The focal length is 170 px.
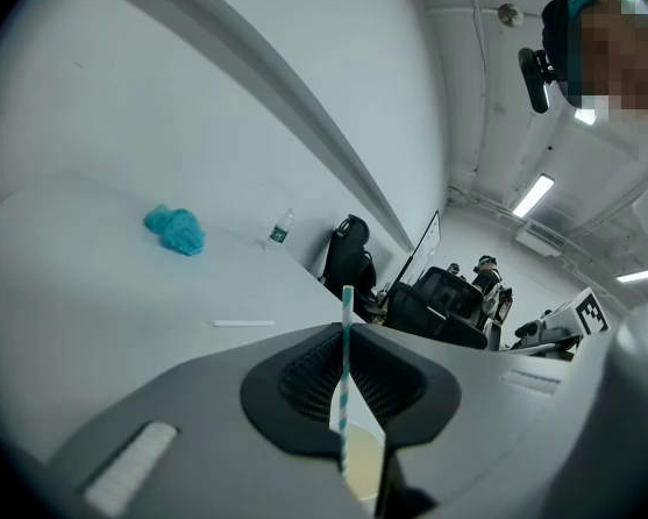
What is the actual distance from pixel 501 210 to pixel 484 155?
1.472m

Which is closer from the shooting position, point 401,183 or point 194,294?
point 194,294

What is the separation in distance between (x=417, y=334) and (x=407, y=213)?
1762mm

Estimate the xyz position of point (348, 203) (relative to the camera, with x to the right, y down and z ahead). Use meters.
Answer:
(0.206, -0.484, 1.439)

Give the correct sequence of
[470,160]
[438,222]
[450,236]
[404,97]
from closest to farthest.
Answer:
[404,97] < [438,222] < [470,160] < [450,236]

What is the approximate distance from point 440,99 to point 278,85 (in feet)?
6.591

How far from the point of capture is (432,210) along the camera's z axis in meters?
2.896

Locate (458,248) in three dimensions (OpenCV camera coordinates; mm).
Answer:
(3122, -206, 3390)

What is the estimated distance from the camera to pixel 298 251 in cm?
133.5

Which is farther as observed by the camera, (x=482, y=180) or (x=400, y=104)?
(x=482, y=180)

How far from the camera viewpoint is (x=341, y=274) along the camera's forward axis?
122.0cm

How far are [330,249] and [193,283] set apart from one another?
114.5 centimetres

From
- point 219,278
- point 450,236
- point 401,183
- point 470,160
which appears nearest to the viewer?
point 219,278

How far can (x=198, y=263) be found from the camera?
1.326ft

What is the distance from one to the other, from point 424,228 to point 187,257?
3.541 meters

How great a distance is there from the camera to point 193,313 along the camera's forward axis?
27.2 cm

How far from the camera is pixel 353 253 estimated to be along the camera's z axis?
1164mm

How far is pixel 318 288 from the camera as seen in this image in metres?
0.730

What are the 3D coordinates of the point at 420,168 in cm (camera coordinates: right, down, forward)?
(113.8, -108.2, 172.8)

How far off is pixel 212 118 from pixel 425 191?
8.458ft

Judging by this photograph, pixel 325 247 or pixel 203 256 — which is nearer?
pixel 203 256

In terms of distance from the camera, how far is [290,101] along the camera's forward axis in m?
0.696

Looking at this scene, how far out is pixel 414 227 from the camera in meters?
2.583
